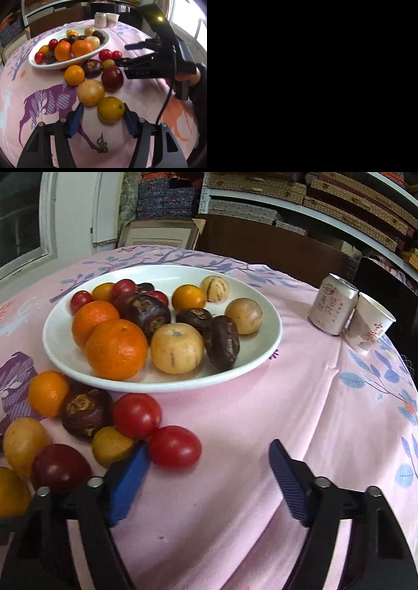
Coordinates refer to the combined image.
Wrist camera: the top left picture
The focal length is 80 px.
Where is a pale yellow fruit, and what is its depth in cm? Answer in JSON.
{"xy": [90, 92], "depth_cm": 10.9}
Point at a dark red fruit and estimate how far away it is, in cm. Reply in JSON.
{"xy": [112, 79], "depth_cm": 11.9}
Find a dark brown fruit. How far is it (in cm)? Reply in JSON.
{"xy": [92, 68], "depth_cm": 14.6}
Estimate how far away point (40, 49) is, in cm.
15.3
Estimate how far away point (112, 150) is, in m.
0.085
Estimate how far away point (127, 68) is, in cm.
12.0
